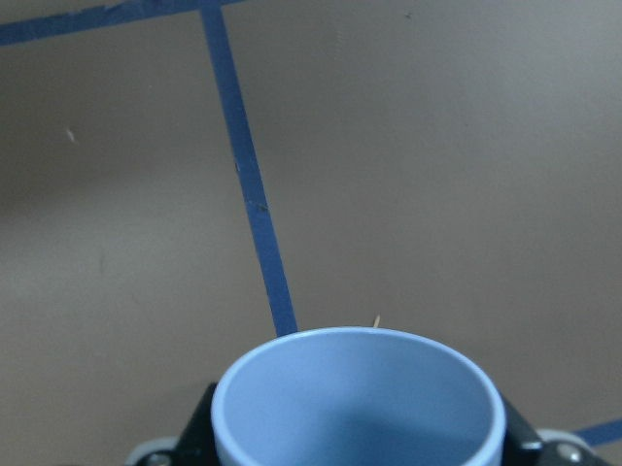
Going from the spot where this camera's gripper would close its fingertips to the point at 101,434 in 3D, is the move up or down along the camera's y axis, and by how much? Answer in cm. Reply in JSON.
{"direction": "down", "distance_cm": 3.1}

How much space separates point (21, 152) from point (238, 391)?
0.15m

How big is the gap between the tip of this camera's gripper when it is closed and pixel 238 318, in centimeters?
6.8

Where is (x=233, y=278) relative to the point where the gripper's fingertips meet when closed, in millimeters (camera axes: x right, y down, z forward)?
(-48, -38, 47)

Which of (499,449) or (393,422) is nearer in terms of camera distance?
(499,449)

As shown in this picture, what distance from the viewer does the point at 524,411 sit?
0.715 feet

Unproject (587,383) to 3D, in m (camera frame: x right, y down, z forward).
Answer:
(0.136, 0.074, 0.221)

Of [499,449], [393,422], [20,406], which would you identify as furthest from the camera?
[20,406]

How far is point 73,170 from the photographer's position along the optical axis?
203 millimetres

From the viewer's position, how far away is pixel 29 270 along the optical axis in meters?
0.20

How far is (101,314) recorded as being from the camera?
7.95 inches

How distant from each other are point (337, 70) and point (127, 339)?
0.518 feet

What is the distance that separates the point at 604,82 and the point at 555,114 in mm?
32

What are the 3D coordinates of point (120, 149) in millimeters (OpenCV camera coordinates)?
(-87, -39, 205)

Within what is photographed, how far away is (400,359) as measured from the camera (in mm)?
156

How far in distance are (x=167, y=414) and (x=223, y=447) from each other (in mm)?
107

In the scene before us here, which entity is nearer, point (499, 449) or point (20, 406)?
point (499, 449)

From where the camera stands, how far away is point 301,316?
0.21m

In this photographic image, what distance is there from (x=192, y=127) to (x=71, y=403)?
0.14m

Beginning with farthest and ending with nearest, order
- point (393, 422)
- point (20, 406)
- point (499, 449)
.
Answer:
point (20, 406)
point (393, 422)
point (499, 449)

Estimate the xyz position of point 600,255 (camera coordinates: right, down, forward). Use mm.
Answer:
(143, 10, 224)

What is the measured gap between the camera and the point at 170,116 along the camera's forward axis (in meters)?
0.21

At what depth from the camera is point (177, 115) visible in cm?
20.8

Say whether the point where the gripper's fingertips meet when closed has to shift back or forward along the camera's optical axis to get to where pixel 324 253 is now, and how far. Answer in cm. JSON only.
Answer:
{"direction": "forward", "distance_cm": 5.1}

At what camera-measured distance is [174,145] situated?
20.7 centimetres

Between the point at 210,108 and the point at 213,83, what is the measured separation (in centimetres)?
1.2
